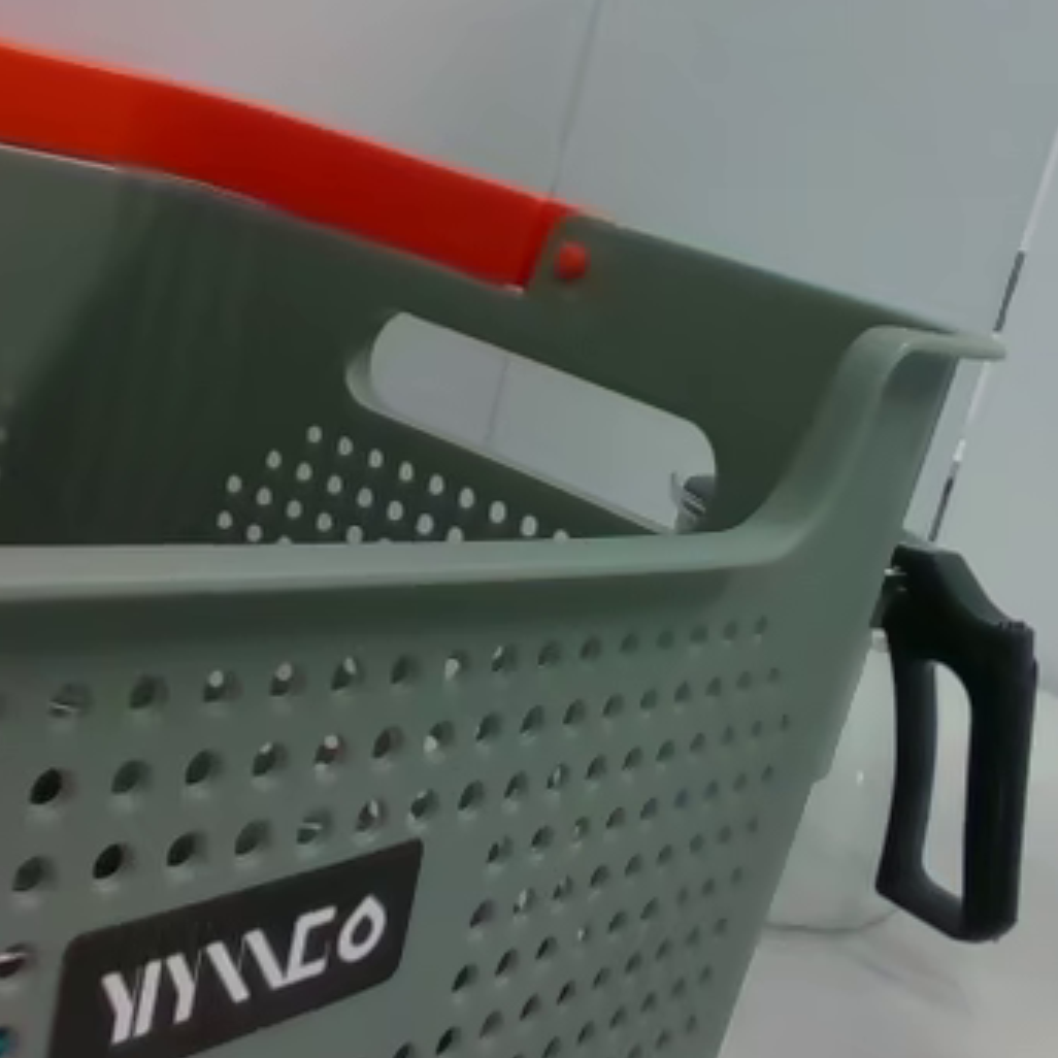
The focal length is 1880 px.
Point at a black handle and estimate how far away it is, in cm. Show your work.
Position in the image: (941, 617)
Opposite edges: (952, 935), (961, 558)
Apparent size = √((961 − 952)² + (935 − 558)²) = 377 px
Actual size ≈ 10.9 cm
Distance from the camera = focal length × actual size / apparent size = 1880 × 10.9 / 377 = 54.4 cm
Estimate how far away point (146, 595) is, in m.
0.196
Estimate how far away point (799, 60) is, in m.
0.728
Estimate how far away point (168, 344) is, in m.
0.488
